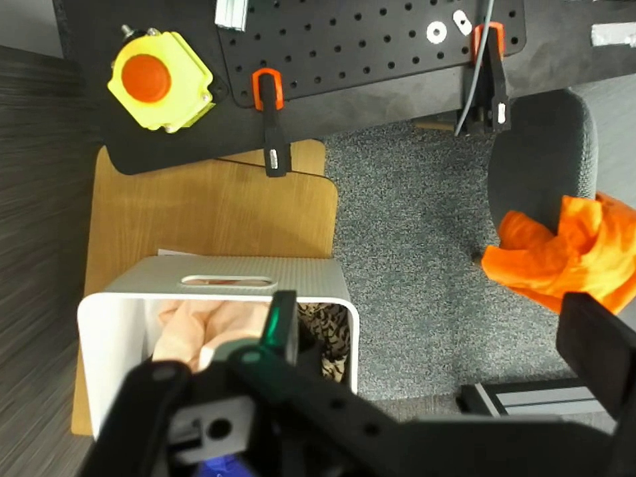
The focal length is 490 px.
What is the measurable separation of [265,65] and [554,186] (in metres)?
0.38

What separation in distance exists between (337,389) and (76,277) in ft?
3.10

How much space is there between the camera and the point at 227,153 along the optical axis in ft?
1.77

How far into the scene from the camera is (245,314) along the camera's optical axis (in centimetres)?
53.5

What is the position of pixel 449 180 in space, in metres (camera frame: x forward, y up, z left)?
(1.348, 0.161, -0.365)

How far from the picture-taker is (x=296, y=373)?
108 millimetres

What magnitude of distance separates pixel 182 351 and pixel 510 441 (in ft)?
1.76

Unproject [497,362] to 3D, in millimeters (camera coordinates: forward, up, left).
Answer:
(1512, -389, -562)

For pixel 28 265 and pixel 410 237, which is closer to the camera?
pixel 28 265

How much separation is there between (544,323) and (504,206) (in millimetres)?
866

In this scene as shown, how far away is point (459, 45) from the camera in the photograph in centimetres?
50.6

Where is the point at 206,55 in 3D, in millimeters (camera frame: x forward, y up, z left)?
(507, 188, 114)

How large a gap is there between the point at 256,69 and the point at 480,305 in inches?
45.53

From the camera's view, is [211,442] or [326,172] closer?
[211,442]

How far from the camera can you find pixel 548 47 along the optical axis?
1.702 feet

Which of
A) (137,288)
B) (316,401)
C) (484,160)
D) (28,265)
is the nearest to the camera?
(316,401)

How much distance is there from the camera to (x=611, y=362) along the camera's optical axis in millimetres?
128

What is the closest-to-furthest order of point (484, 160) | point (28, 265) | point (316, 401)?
1. point (316, 401)
2. point (28, 265)
3. point (484, 160)

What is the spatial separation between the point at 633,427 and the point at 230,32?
0.50 metres

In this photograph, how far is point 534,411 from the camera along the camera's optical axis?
1.53 metres

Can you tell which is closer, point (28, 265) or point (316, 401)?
point (316, 401)

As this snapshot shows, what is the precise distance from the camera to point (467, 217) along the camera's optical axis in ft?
4.51

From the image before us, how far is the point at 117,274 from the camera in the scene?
0.68m
